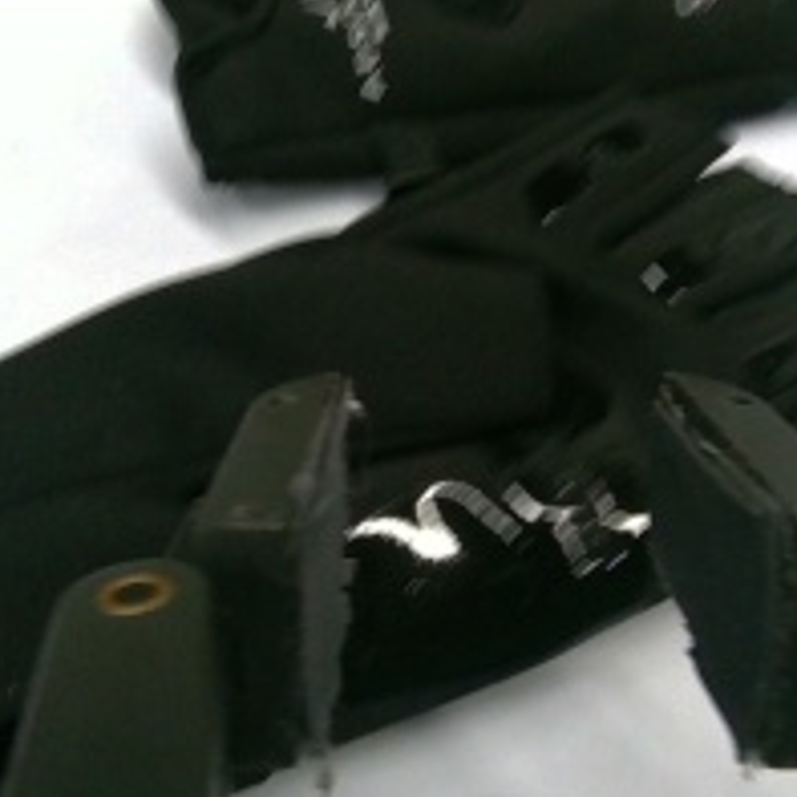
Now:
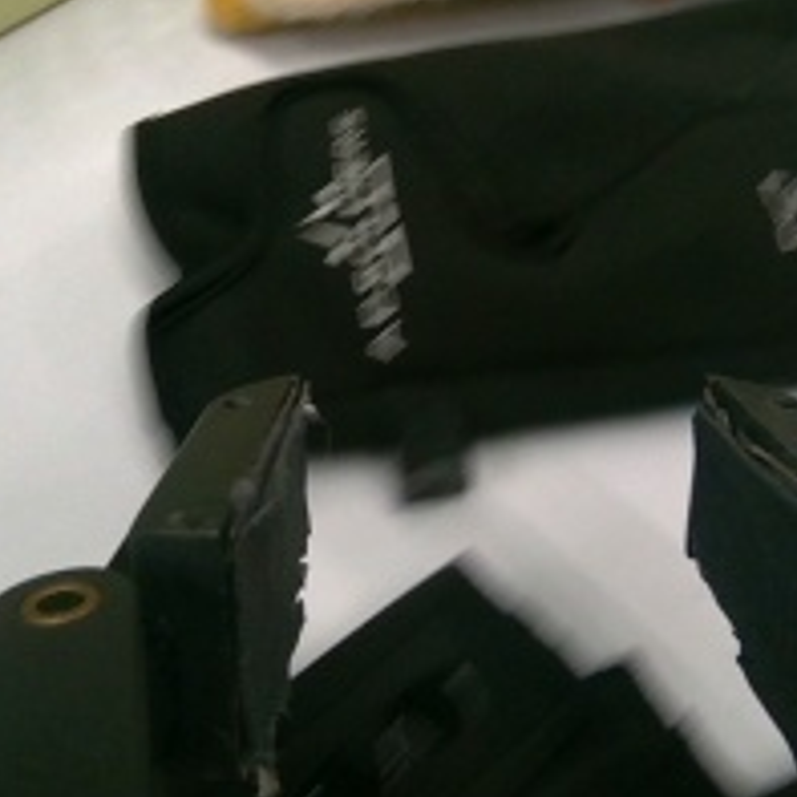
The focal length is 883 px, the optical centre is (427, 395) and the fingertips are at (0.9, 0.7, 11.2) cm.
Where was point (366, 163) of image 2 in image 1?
out of view
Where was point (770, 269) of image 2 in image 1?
[671, 30]
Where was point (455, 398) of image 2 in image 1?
[428, 132]
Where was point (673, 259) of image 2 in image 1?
[597, 22]
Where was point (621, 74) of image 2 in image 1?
out of view
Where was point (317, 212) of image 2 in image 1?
out of view
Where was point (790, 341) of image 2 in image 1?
[687, 85]
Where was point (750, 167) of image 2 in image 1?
out of view
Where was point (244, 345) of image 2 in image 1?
[260, 89]
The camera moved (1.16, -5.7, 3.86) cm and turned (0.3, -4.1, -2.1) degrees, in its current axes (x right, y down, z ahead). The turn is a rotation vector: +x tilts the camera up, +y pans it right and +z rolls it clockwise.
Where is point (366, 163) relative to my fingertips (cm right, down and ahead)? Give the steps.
In image 1: out of view, so can't triangulate
Depth by eye ≈ 16.5 cm
Right of the camera = (x - centre x) × depth / focal length = (366 - 427) × 16.5 / 883 = -1.1 cm
Down from the camera = (y - centre y) × depth / focal length = (163 - 395) × 16.5 / 883 = -4.3 cm
Offset = (right, down, depth) - fingertips = (-1.1, -4.3, 16.5) - (0.9, 0.7, 11.2) = (-2.0, -5.0, 5.3) cm
Would closing now pinch that exact spot? no
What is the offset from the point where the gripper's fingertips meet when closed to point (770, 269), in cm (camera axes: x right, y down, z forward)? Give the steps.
In image 1: (671, 30)
Lens distortion: small
With the camera's turn undone = (671, 30) rotated by (-0.3, 4.1, 2.1) degrees = (753, 38)
Parallax in y = 38 - 269 = -231 px
Pixels from centre = 38 - 395 = -357 px
Depth = (focal length × move down - pixels from centre × move ahead) / parallax = (883 × (-5.7) - (-357) × 3.86) / (-231) = (-5033.1 - (-1378.02)) / (-231) = -3655.08 / (-231) = 15.8 cm
Right of the camera = (x - centre x) × depth / focal length = (770 - 427) × 15.8 / 883 = 6.1 cm
Down from the camera = (y - centre y) × depth / focal length = (269 - 395) × 15.8 / 883 = -2.3 cm
Offset = (right, down, depth) - fingertips = (6.1, -2.3, 15.8) - (0.9, 0.7, 11.2) = (5.2, -3.0, 4.6) cm
Would closing now pinch that exact spot? no
